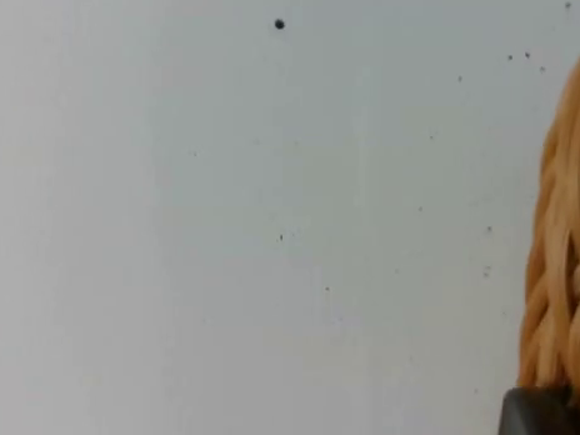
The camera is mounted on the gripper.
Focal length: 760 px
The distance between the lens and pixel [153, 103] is 183mm.
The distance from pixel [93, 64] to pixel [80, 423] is 85mm.
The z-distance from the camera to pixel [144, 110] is 183mm.
